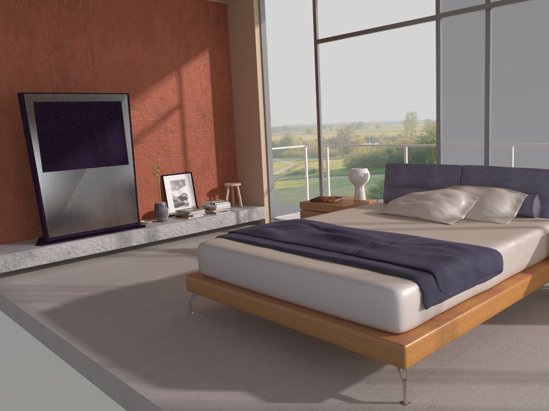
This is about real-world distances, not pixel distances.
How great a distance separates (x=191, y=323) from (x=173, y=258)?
6.67ft

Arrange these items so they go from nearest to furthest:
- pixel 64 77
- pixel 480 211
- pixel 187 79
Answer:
pixel 480 211
pixel 64 77
pixel 187 79

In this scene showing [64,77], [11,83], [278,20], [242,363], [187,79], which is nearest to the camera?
[242,363]

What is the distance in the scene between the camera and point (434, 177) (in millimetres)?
4922

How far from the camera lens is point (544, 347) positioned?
3.12 metres

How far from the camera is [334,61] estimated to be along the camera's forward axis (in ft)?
77.6

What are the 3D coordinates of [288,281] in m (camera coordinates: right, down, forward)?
(0.09, 0.46, 3.16)

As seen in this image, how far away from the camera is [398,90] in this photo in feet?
78.6

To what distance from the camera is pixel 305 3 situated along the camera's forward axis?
2320 centimetres

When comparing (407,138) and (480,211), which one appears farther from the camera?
(407,138)

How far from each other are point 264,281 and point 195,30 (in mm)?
4801

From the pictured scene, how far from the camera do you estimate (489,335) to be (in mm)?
3333

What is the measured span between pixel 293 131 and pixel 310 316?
21.4 meters

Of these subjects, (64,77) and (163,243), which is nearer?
(64,77)

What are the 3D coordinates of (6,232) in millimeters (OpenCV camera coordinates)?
(-2898, 292, 5693)

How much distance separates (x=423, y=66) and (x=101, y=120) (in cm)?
2076

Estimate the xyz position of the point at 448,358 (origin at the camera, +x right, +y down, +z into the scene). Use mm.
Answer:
(1018, 898, 3043)

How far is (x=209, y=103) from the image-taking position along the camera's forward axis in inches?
287

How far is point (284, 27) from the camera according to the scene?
2333 centimetres

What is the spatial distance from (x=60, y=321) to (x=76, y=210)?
6.45 ft

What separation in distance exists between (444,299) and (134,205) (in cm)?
422

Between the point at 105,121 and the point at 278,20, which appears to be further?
the point at 278,20

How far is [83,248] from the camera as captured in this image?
568 cm
